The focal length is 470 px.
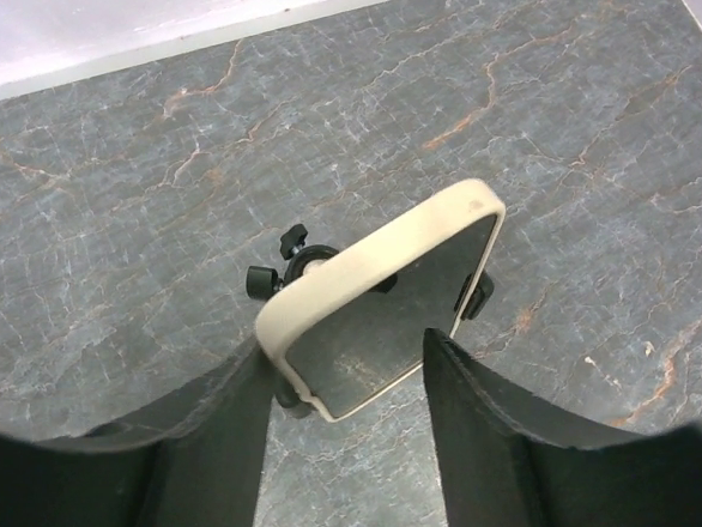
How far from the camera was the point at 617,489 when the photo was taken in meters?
0.042

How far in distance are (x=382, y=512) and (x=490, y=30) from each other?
1.417 feet

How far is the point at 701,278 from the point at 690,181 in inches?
3.42

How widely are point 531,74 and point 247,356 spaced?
1.376 ft

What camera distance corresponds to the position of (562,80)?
0.430 meters

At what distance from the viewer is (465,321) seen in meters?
0.364

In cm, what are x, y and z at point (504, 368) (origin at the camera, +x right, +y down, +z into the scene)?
(11.7, 8.0, 35.2)

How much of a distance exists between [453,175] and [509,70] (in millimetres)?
124

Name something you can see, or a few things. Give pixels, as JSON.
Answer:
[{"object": "phone", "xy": [388, 298]}]

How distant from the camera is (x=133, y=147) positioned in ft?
1.379

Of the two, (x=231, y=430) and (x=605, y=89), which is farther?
(x=605, y=89)

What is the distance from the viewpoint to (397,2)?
46.2 centimetres

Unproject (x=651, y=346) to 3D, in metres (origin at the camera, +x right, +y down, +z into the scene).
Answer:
(0.231, 0.064, 0.354)

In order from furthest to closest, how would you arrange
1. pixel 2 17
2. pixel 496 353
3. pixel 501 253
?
1. pixel 2 17
2. pixel 501 253
3. pixel 496 353

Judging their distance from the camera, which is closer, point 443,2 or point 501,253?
point 501,253

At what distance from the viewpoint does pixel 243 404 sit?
0.100 m

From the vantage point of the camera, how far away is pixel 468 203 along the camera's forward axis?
0.122 m

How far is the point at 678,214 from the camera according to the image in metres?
0.386
